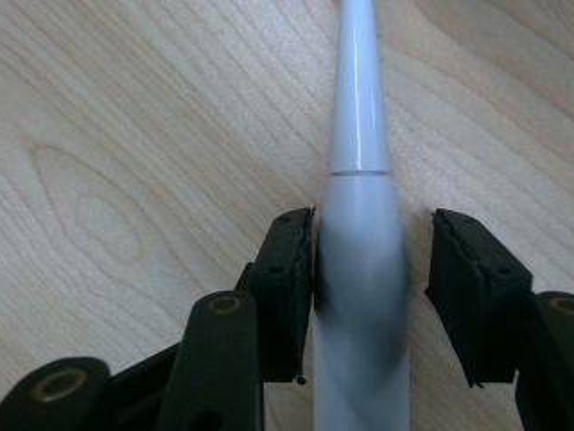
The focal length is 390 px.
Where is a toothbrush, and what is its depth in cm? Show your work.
Location: (361, 302)
Edges: (321, 215), (399, 215)
Span in the image = 399 - 321 = 78 px
Actual span ~ 1.7 cm
Depth = focal length * actual span / span in the image = 390 * 1.7 / 78 = 8.5 cm
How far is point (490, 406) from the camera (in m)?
0.114
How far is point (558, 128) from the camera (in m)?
0.110
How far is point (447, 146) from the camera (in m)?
0.111
